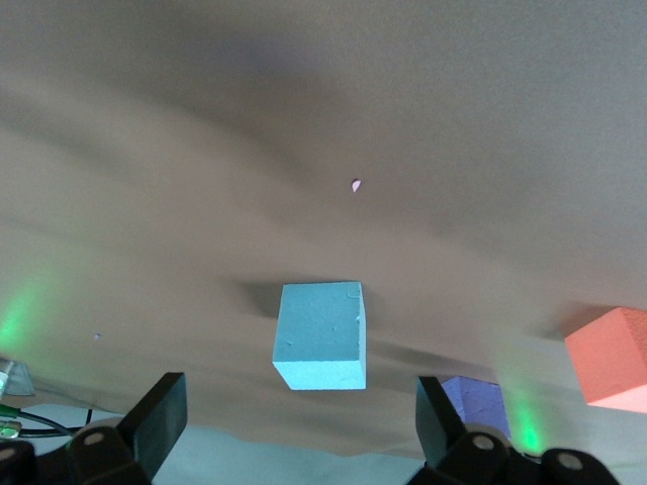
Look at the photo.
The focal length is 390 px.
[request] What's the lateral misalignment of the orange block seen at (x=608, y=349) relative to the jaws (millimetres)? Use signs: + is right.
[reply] 230
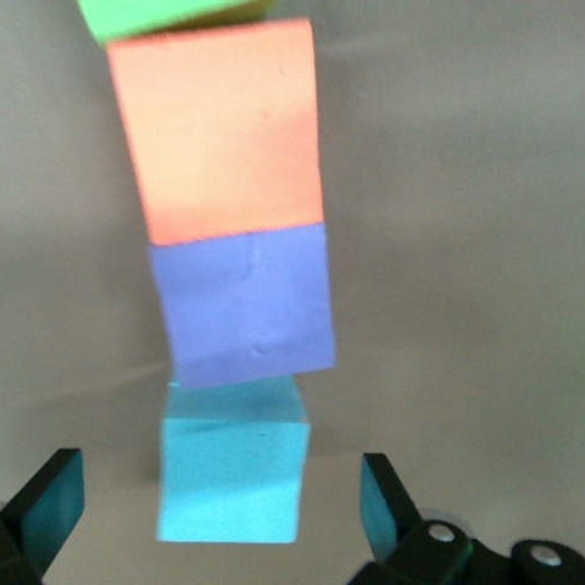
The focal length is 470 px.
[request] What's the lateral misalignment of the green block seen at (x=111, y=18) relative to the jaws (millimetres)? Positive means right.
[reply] -28
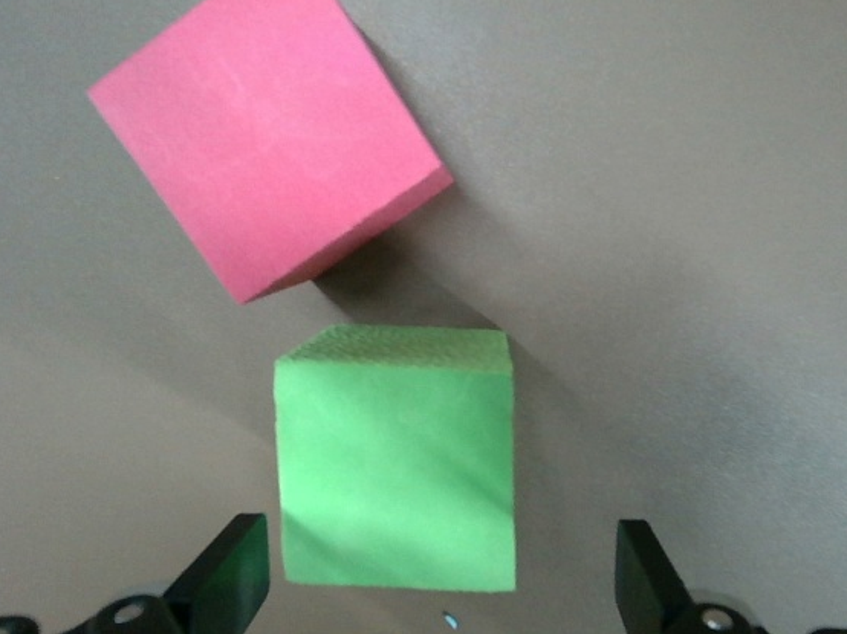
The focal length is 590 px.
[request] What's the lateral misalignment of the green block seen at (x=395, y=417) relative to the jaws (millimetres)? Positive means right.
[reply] -10
